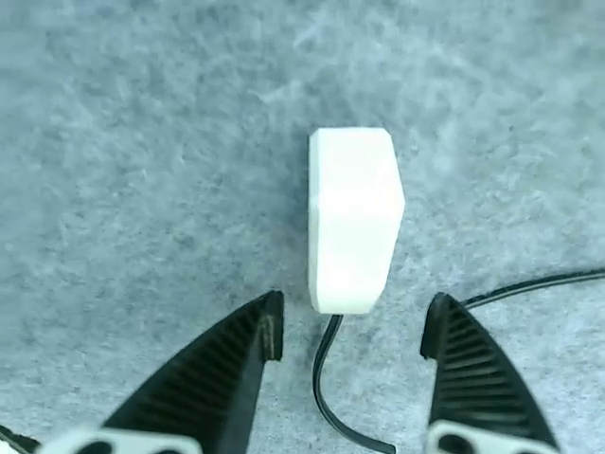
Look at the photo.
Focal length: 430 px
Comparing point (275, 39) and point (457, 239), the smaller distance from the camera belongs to point (275, 39).
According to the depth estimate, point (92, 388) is 19.0 cm from the camera.
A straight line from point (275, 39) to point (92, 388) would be 16.8 cm long.
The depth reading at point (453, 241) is 13.8 cm.
